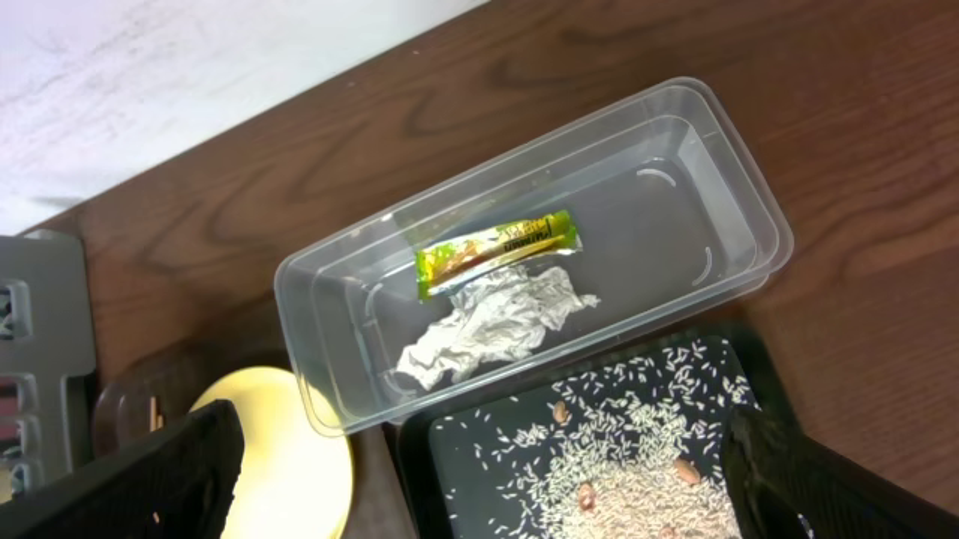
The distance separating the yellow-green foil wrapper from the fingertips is 30.3 cm.
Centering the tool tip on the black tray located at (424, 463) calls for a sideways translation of 4.3 cm to the left.
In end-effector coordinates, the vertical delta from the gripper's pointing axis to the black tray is 24.1 cm down.
